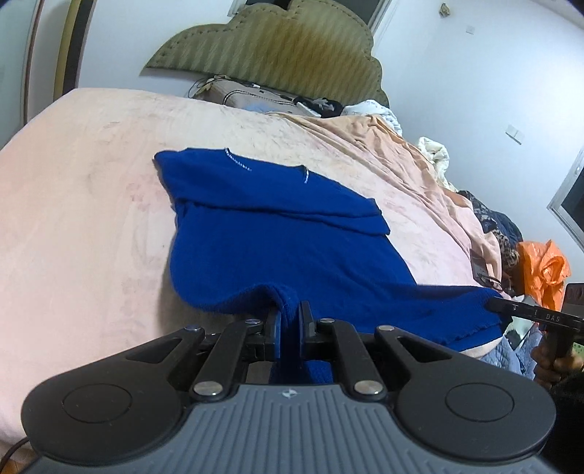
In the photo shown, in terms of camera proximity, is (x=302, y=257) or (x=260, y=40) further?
(x=260, y=40)

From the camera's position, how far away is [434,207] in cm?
81.1

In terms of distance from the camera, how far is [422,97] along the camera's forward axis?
2.110m

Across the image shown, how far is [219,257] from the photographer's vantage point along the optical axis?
327 mm

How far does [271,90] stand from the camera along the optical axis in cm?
164.9

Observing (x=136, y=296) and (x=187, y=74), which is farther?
(x=187, y=74)

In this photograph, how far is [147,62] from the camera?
1136mm

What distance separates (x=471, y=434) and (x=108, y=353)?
25.7cm

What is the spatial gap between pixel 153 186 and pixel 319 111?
1.259m

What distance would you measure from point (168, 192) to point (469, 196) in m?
1.259

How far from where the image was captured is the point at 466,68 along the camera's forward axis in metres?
1.675

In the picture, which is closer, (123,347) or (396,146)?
(123,347)

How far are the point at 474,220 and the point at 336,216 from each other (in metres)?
0.641

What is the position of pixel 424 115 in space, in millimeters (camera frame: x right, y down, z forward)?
(1274, -1189, 2134)

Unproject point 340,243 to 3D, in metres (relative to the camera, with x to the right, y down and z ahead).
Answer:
(0.090, 0.000, 0.461)

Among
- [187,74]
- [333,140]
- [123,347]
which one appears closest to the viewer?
[123,347]

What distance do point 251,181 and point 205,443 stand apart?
0.478m

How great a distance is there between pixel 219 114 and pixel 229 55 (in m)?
0.934

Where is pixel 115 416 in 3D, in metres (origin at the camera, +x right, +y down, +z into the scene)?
(-0.040, 0.040, 0.045)

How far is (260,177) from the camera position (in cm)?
52.8

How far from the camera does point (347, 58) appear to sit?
1.692 meters

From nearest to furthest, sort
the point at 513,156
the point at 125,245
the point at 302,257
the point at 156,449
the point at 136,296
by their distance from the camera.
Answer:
the point at 156,449, the point at 136,296, the point at 125,245, the point at 302,257, the point at 513,156

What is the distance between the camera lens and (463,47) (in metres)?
1.629
